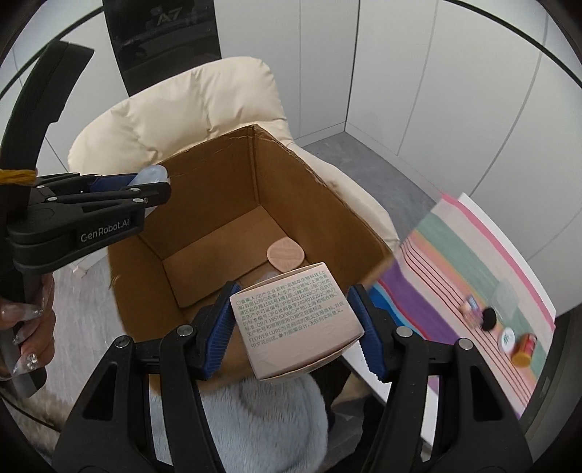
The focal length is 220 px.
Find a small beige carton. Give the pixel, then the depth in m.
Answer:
(297, 317), 0.090 m

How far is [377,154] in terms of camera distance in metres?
1.242

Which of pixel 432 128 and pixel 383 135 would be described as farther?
pixel 383 135

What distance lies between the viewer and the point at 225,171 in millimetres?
374

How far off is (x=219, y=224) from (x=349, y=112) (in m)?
1.189

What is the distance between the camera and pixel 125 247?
0.849 feet

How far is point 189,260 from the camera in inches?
16.81

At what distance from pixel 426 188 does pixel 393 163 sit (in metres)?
0.249

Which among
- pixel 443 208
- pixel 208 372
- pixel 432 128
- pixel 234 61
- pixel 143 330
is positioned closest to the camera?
pixel 208 372

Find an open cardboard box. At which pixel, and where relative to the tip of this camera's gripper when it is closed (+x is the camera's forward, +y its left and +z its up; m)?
(226, 182), offset (0.264, 0.122, 0.124)

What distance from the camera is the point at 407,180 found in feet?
3.686

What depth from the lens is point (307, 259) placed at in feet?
1.402

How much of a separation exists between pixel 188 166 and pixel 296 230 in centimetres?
21.9

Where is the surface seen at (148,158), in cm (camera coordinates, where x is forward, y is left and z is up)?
(39.5, 30.8, 15.4)

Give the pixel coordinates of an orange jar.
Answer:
(524,349)

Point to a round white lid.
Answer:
(506, 338)

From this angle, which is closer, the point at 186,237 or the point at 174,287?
the point at 174,287

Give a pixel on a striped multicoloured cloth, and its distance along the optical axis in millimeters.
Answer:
(455, 262), 380 millimeters

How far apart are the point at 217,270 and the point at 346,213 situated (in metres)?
0.282

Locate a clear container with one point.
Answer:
(506, 297)

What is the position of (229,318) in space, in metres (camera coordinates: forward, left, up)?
(0.096, 0.029, -0.041)

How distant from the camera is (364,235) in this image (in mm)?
241

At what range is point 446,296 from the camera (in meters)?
0.343
